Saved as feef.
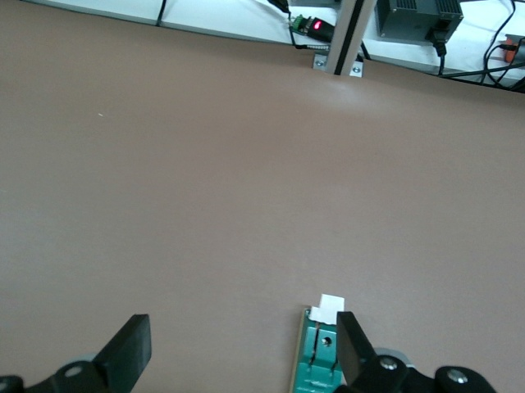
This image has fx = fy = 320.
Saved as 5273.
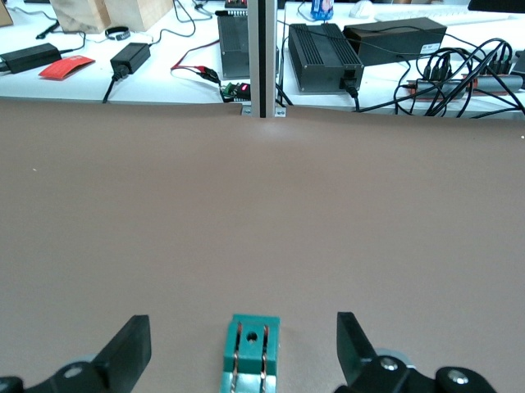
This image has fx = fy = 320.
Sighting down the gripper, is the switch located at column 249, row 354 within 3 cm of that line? No
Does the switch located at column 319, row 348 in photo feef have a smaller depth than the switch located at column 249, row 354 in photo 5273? No
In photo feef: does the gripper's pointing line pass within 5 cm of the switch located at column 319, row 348 No
